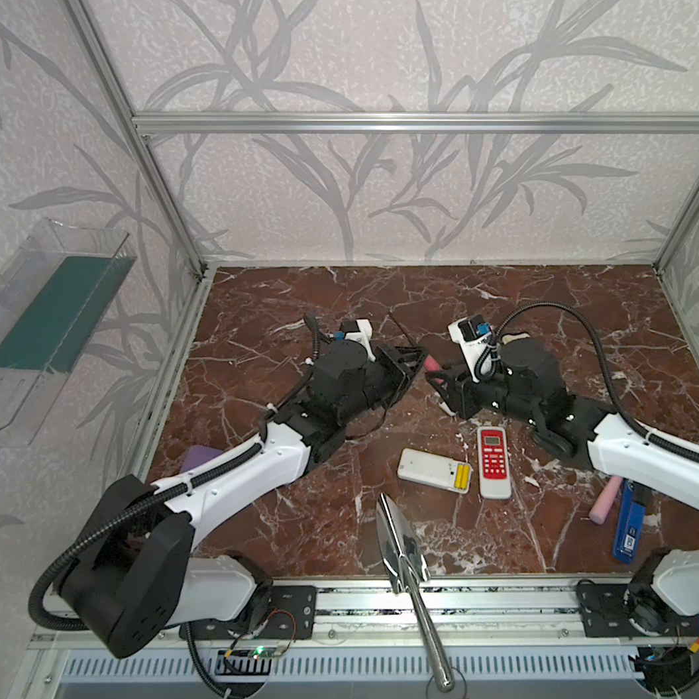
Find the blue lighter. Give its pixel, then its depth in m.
(629, 517), 0.816 m
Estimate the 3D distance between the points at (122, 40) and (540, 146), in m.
0.819
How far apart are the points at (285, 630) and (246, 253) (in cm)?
85.7
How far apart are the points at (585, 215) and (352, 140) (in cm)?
58.5
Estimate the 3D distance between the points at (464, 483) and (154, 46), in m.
0.965
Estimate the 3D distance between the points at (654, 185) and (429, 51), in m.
0.608
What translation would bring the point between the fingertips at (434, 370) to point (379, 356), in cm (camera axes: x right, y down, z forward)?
-8.6, -3.1, -7.0
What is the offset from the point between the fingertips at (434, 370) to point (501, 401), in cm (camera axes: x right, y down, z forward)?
9.1, 3.0, -10.9
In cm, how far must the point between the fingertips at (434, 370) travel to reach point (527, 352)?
21.3
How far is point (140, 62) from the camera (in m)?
0.897
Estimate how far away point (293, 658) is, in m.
0.721
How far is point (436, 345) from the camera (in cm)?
109.5
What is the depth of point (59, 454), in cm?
80.6
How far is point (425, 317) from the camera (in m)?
1.149
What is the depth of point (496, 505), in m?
0.869
